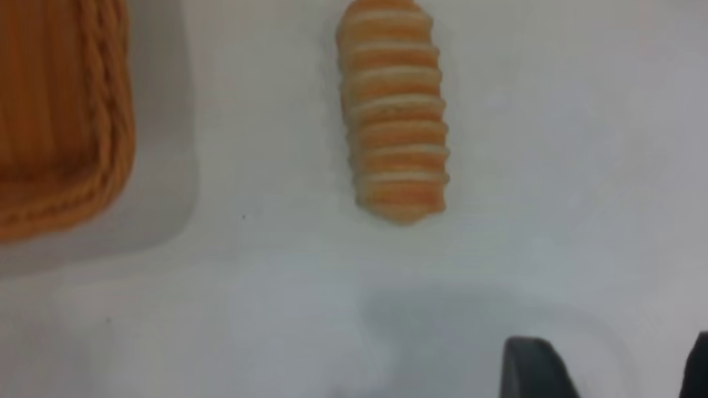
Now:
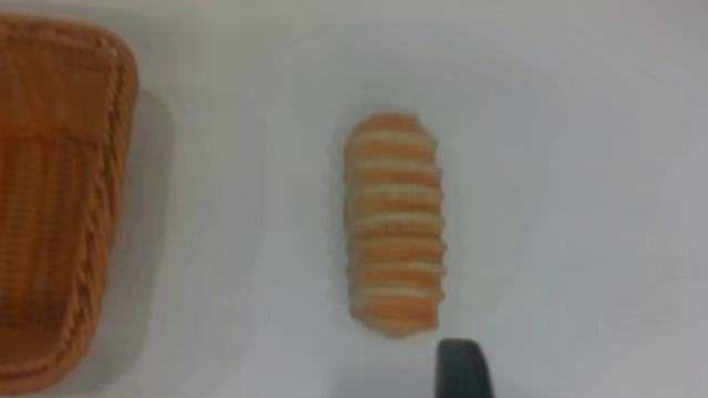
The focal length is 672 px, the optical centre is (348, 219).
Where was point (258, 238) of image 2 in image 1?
[256, 136]
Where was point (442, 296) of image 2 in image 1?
[447, 178]
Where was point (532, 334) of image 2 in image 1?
[540, 209]
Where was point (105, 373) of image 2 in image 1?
[119, 279]
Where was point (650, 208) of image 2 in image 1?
[658, 72]
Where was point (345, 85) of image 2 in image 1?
out of view
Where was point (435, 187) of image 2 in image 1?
[433, 67]
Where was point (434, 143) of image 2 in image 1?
[429, 21]
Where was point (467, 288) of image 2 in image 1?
[471, 169]
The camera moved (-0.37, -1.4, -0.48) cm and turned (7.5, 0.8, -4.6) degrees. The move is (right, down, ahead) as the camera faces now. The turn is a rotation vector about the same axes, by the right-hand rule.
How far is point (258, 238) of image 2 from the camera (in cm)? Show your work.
In image 1: (256, 136)
Lens distortion: small
With the camera's turn undone = (256, 136) rotated by (-7.5, -0.8, 4.6) degrees = (251, 217)
Disparity in y = 217 - 238 = -21 px
Pixels from centre = 217 - 219 = -2 px
Depth = (focal length * move down - pixels from centre * move ahead) / disparity = (672 * (-1.4) - (-2) * (-0.48)) / (-21) = (-940.8 - 0.96) / (-21) = -941.76 / (-21) = 44.8 cm
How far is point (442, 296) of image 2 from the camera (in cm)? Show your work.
In image 1: (447, 178)
Lens distortion: small
With the camera's turn undone = (447, 178) rotated by (-7.5, -0.8, 4.6) degrees = (437, 274)
Disparity in y = 274 - 296 = -22 px
Pixels from centre = 274 - 219 = 55 px
Depth = (focal length * move down - pixels from centre * move ahead) / disparity = (672 * (-1.4) - 55 * (-0.48)) / (-22) = (-940.8 - (-26.4)) / (-22) = -914.4 / (-22) = 41.6 cm
